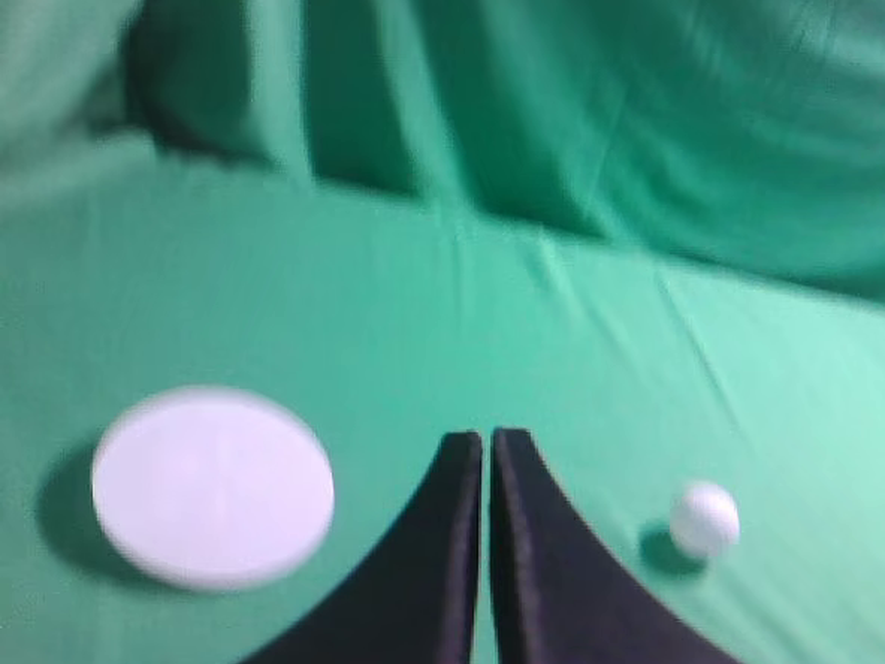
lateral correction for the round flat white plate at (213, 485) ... left
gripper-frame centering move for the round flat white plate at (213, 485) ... 13.9 centimetres left and 15.5 centimetres down
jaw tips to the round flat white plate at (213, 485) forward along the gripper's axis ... 21.5 centimetres
